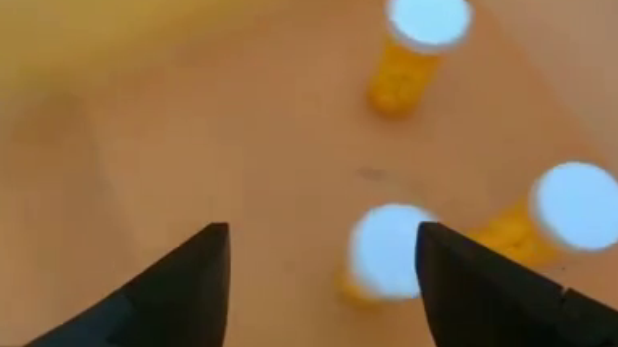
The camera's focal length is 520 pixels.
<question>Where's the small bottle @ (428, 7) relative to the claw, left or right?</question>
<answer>Right.</answer>
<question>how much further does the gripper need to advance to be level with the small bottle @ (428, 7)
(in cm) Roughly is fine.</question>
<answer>Approximately 8 cm.</answer>
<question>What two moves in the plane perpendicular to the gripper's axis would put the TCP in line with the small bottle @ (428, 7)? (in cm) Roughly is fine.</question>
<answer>Right by 4 cm and up by 4 cm.</answer>
